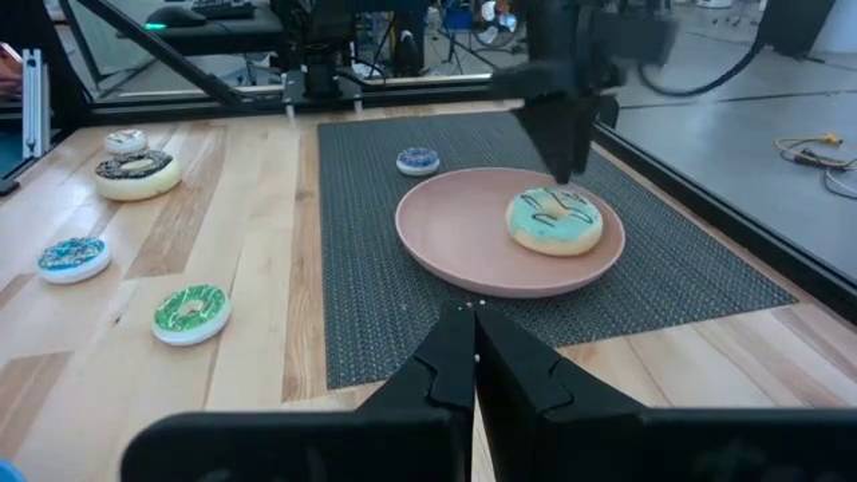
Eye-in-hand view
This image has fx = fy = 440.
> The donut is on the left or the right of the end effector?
right
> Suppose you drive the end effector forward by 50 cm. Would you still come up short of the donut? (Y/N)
N
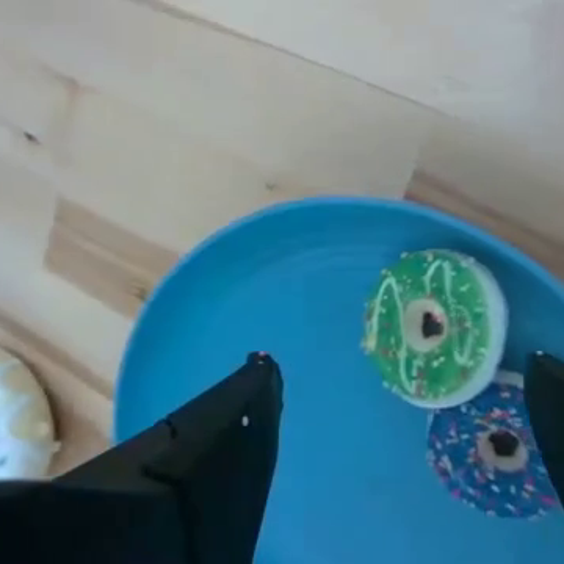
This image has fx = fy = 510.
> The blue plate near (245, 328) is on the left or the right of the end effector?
left
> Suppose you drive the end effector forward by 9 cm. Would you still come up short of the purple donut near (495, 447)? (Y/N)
N
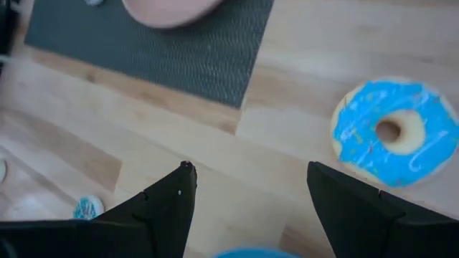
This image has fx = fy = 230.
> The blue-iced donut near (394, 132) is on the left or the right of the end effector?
right
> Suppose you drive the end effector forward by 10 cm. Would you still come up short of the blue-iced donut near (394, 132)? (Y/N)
N
